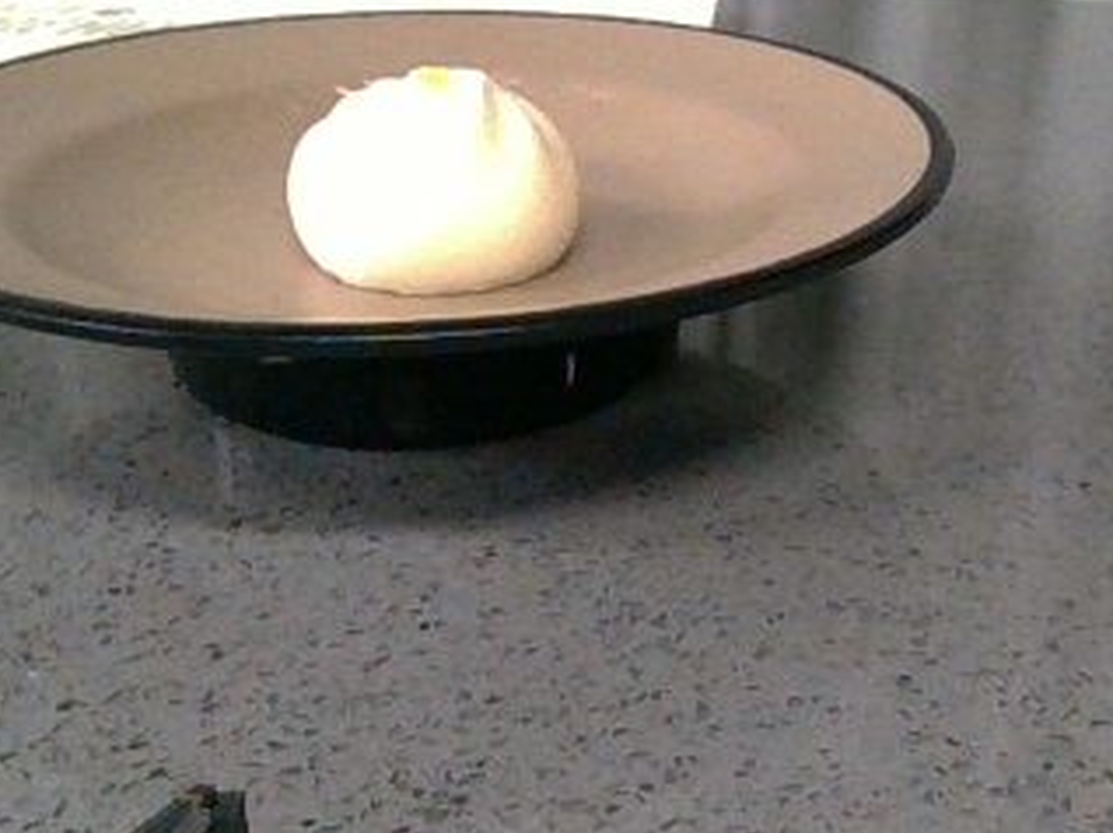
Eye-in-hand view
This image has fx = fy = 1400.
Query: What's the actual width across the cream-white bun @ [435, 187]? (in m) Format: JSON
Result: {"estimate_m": 0.055}
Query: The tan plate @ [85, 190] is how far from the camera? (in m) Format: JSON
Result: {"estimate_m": 0.295}
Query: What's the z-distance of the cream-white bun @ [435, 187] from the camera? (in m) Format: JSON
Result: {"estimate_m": 0.257}
